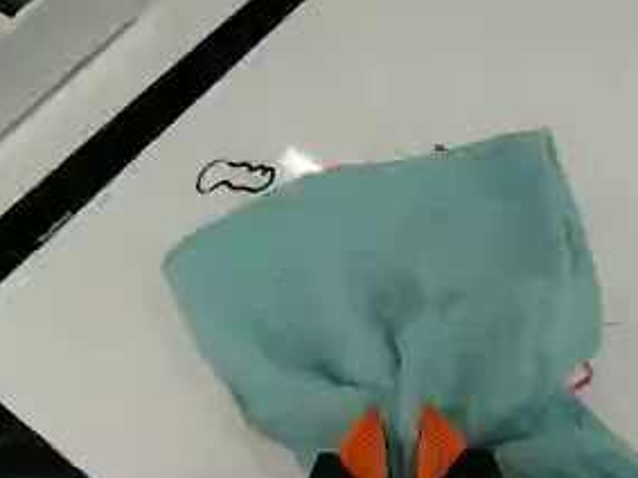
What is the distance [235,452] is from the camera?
0.707 ft

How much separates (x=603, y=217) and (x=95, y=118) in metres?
0.313

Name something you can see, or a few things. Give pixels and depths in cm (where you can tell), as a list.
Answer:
- black scribble (237, 179): 28.4 cm
- green towel (413, 280)

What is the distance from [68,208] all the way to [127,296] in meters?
0.123

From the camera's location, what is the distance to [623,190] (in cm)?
25.7

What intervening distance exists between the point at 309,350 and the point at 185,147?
0.138 m

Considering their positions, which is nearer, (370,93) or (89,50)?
(370,93)

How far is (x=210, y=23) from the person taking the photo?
41.6 centimetres

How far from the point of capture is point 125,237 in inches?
10.77

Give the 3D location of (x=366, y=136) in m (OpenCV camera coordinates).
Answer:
(0.025, -0.051, 0.289)

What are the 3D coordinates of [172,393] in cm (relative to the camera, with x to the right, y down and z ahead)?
(-6.2, 6.6, 23.2)

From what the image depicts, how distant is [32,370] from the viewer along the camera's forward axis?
0.802 ft

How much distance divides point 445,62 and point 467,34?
24 millimetres

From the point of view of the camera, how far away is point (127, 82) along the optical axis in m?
0.397

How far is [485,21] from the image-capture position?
12.65 inches

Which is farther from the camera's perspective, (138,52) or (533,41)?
(138,52)

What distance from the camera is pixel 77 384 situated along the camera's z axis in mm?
239
